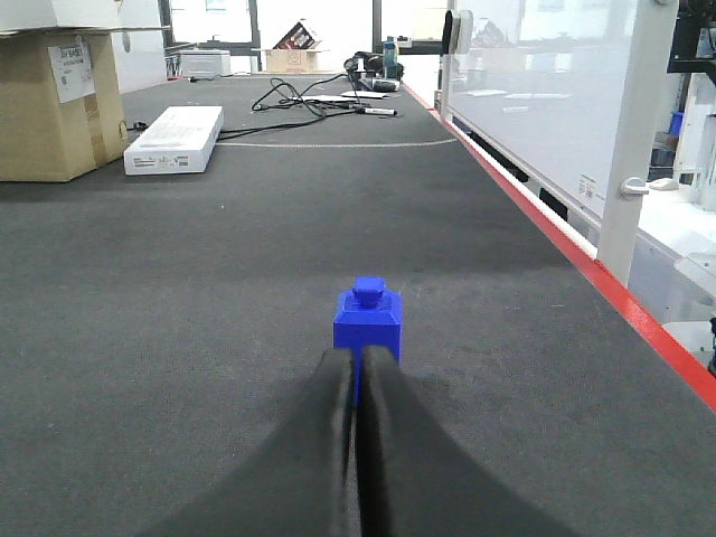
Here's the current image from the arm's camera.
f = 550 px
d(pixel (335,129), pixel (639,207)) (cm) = 102.1
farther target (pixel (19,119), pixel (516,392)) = pixel (19,119)
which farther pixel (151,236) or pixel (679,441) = pixel (151,236)
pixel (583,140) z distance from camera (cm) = 74.2
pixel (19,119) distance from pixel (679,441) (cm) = 104.1
